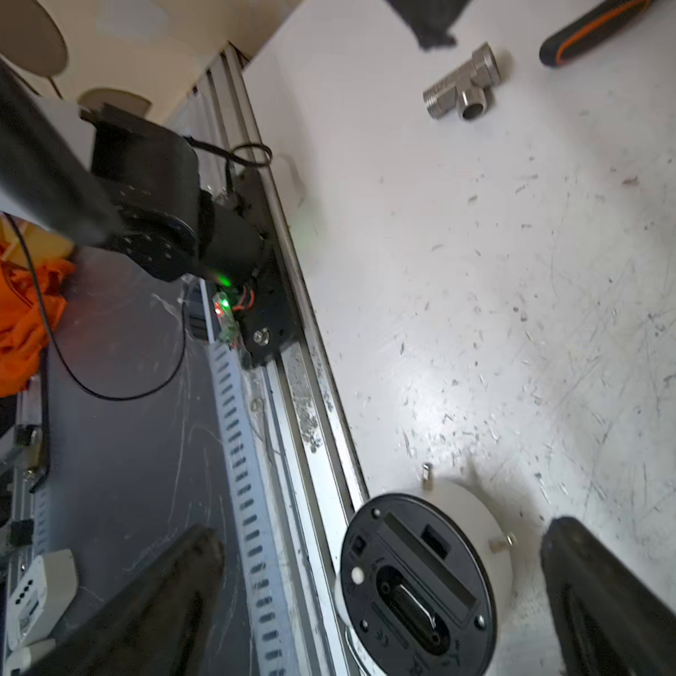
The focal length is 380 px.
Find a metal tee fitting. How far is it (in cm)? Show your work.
Position in the image: (458, 92)
Edge pixels: (452, 71), (485, 111)
Size in pixels = √((485 - 452)² + (111 - 71)²) = 52 px
Real size ≈ 3.6 cm
Distance from the camera = focal length × real size / size in pixels = 380 × 3.6 / 52 = 26.3 cm
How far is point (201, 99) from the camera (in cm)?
47.9
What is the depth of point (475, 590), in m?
0.166
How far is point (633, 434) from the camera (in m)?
0.191
